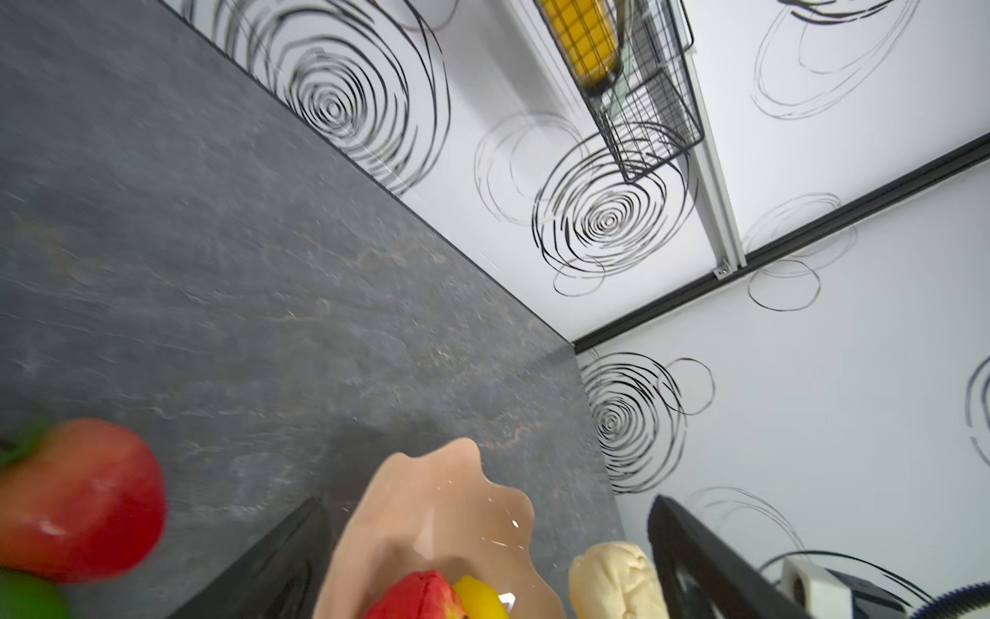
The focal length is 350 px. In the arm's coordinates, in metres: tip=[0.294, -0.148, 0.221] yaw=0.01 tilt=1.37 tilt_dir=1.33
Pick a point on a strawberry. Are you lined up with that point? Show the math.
Strawberry: at (421, 596)
Spot straight below the gripper: (184, 607)
Gap right in the picture ≈ 0.110 m
Gap up in the picture ≈ 0.009 m
Picture right, in the arm's axes = (cos(yaw), sin(yaw)) = (cos(0.01), sin(0.01)) = (1.000, 0.010)
Picture up, in the arm's axes = (-sin(yaw), cos(yaw)) = (-0.010, 1.000)
Move = gap right × picture right + gap up × picture up = 0.110 × (1.000, 0.010) + 0.009 × (-0.010, 1.000) = (0.110, 0.010) m
New position = tip + move = (0.294, -0.148) + (0.110, 0.010) = (0.404, -0.138) m
Length of the move = √(0.110² + 0.010²) = 0.110 m
Lined up (within 0.02 m)? 0.110 ≥ 0.02, so no
